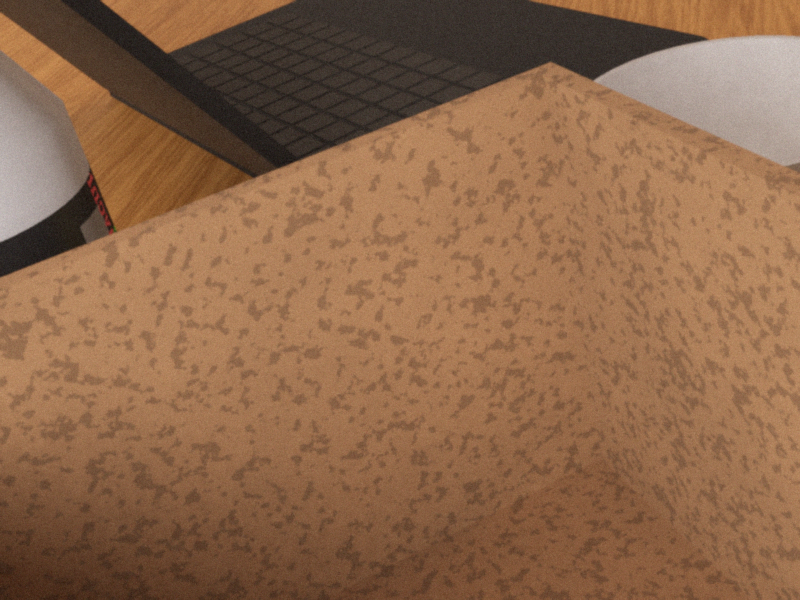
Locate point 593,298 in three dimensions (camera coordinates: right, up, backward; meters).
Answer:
(0.048, 0.000, -0.267)

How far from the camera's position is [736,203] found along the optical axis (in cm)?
19.5

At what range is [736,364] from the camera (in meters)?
0.218

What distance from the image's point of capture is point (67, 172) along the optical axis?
0.909 feet

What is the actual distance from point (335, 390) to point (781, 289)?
108mm

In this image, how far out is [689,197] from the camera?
0.685ft

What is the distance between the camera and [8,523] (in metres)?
0.235

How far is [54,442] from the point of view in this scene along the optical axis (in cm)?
23.2

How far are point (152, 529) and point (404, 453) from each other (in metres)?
0.065

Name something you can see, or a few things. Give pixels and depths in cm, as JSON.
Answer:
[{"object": "laptop", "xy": [328, 65], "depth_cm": 60.4}]

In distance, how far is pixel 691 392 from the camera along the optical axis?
0.788 ft

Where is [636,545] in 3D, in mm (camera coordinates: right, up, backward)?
(61, -63, -276)

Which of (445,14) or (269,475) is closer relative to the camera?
(269,475)

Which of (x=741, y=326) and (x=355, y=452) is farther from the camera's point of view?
(x=355, y=452)

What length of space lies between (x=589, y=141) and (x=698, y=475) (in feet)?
0.274

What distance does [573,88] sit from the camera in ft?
0.770

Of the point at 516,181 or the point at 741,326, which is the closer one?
the point at 741,326

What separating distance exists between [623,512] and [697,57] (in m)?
0.257
